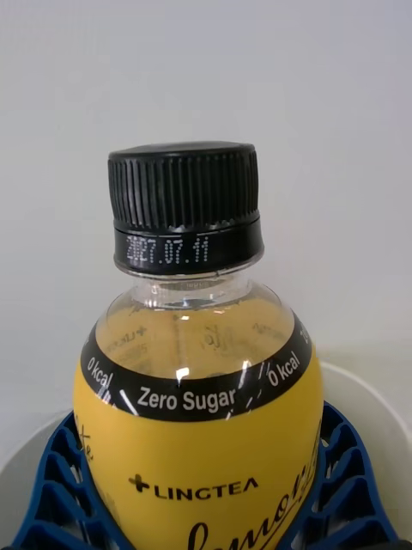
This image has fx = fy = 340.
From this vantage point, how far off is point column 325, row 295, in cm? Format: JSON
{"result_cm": 34.5}
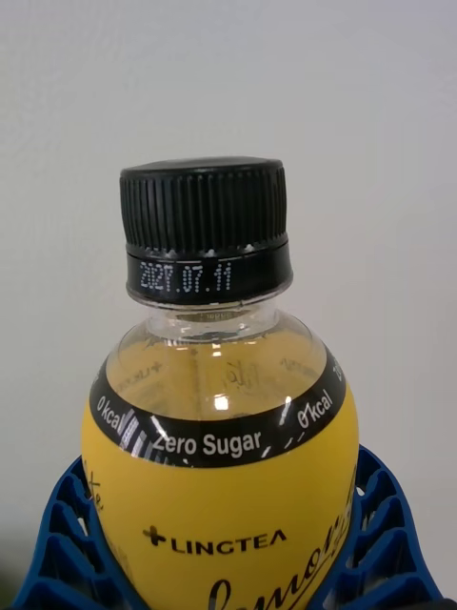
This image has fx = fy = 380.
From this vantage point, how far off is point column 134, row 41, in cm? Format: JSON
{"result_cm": 23.9}
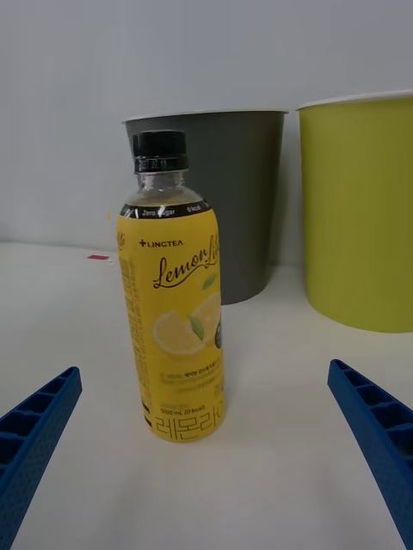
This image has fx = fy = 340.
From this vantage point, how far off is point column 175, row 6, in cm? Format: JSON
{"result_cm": 47.3}
